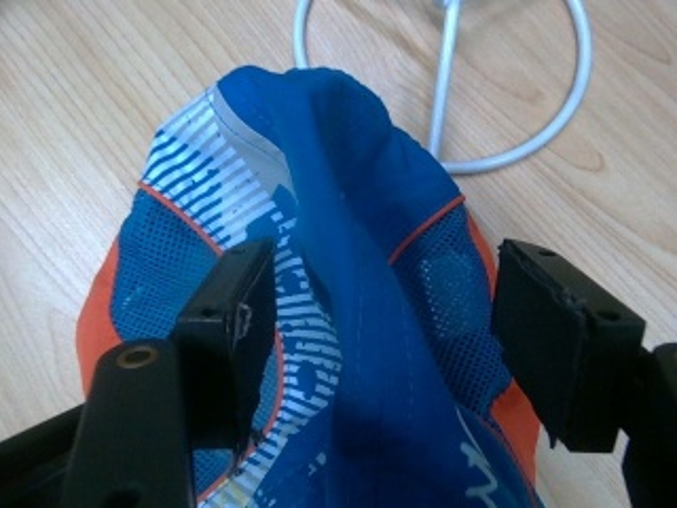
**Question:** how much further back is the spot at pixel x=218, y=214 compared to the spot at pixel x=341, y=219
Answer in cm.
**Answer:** 5.8

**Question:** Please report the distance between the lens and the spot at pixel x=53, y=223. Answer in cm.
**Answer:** 19.7

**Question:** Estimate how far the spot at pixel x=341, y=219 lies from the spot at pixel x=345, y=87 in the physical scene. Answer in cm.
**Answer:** 5.7

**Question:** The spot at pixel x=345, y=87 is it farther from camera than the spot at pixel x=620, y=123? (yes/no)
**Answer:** No.

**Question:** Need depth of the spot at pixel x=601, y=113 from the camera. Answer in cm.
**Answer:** 21.1

